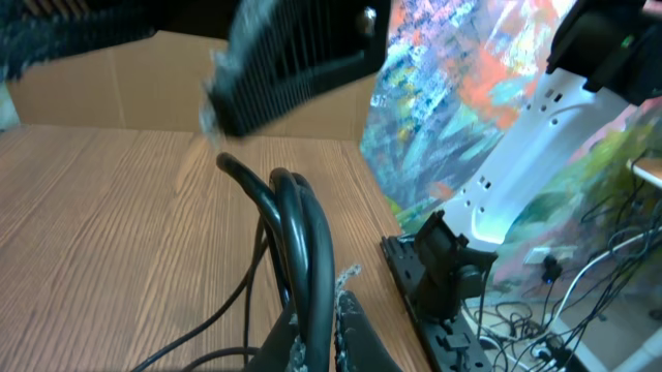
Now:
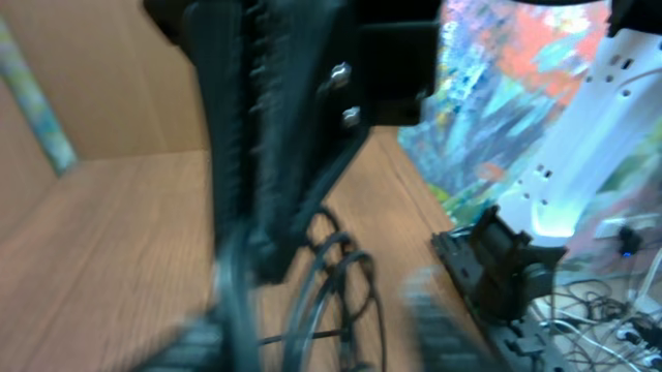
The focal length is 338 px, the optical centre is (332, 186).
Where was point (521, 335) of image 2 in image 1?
[451, 332]
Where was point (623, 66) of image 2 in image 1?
[554, 99]
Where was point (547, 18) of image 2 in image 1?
[504, 58]
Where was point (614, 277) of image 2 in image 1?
[536, 301]
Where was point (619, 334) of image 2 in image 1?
[534, 352]
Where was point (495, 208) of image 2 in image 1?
[441, 212]
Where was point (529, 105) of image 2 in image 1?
[480, 134]
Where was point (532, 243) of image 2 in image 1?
[468, 245]
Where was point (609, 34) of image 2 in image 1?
[548, 71]
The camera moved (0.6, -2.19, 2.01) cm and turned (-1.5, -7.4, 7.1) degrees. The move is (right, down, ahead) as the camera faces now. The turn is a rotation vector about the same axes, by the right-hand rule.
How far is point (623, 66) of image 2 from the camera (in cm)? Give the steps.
In image 1: (554, 99)
Lens distortion: small
Without the rotation = (554, 99) rotated by (1.5, 7.4, -7.1) degrees = (610, 48)
Shift in y = 48 - 66 = -18 px
Pixels from centre = 48 - 186 = -138 px
Depth = (focal length * move down - pixels from centre * move ahead) / shift = (338 * (-2.19) - (-138) * 2.01) / (-18) = (-740.22 - (-277.38)) / (-18) = -462.84 / (-18) = 25.7 cm
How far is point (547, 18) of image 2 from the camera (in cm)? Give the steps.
In image 1: (504, 58)
Lens distortion: small
Without the rotation = (504, 58) rotated by (1.5, 7.4, -7.1) degrees = (546, 12)
Shift in y = 12 - 18 = -6 px, too small to triangulate
Estimated depth ≈ 79.0 cm
